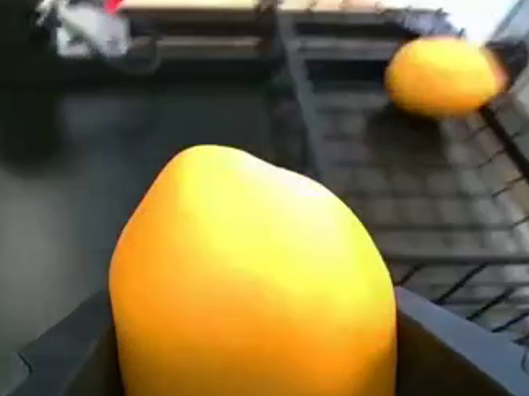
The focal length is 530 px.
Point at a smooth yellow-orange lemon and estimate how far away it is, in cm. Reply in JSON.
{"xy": [253, 343], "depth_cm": 8.0}
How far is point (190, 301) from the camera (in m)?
0.08
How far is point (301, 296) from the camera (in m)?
0.08
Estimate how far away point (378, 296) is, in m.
0.09
